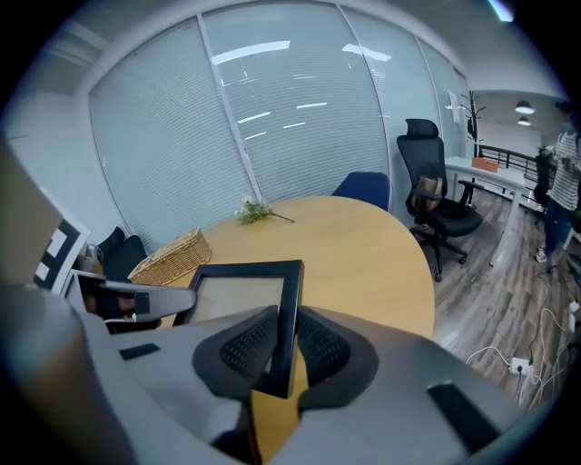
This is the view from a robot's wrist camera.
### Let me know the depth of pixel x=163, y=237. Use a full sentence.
The range from the camera to pixel x=163, y=237 is 0.78m.

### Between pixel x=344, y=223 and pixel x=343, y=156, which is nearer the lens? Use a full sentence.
Between pixel x=343, y=156 and pixel x=344, y=223, the one closer to the camera is pixel x=344, y=223.

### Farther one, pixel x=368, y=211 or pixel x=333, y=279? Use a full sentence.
When pixel x=368, y=211 and pixel x=333, y=279 are compared by camera distance, the farther is pixel x=368, y=211.

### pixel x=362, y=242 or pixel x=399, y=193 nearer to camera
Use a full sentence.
Comparing pixel x=362, y=242 and pixel x=399, y=193, the smaller distance from the camera belongs to pixel x=362, y=242.

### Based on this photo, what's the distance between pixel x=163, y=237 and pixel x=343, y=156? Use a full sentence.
The 3D distance between pixel x=163, y=237 and pixel x=343, y=156 comes to 1.41m.

